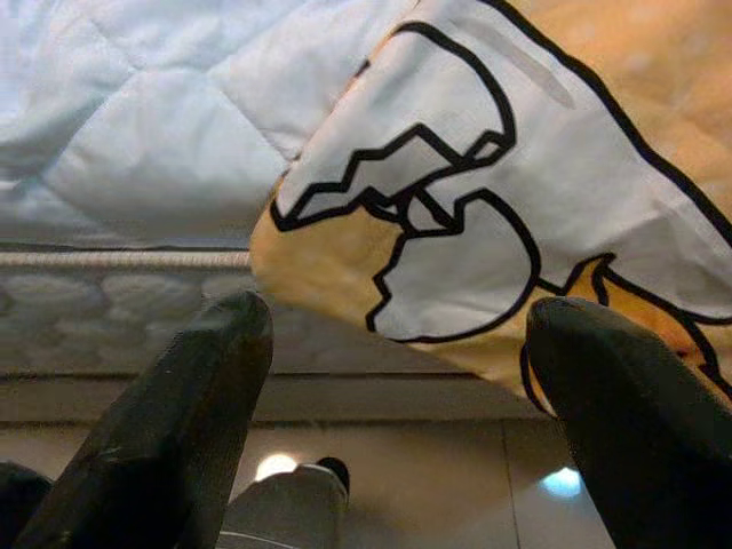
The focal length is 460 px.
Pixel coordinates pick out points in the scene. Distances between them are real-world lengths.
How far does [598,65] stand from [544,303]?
0.596ft

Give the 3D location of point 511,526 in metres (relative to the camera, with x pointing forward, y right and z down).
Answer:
(0.660, 0.214, 0.370)

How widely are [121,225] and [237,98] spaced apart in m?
0.10

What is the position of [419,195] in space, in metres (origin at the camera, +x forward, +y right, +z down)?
(0.242, 0.029, -0.039)

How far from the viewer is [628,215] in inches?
9.65

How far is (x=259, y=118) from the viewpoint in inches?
9.70

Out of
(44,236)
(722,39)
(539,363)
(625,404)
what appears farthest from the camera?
(44,236)

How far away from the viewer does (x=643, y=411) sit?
6.5 centimetres

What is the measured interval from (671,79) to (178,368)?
10.26 inches

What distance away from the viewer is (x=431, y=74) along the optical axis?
0.739ft

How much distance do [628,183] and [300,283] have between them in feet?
0.61

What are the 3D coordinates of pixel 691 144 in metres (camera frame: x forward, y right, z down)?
(0.230, 0.165, -0.062)

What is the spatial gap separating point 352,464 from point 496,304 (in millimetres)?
507

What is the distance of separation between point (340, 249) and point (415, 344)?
96mm

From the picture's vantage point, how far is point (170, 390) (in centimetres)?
6.4

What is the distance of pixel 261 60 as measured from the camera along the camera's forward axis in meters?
0.25

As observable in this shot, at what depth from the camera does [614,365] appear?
2.80 inches

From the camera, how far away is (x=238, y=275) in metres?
0.31

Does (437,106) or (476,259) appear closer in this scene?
(437,106)

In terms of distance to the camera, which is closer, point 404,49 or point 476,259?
point 404,49

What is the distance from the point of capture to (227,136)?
0.810ft

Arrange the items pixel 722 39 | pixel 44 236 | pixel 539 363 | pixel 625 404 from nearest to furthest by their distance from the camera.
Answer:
pixel 625 404 < pixel 539 363 < pixel 722 39 < pixel 44 236
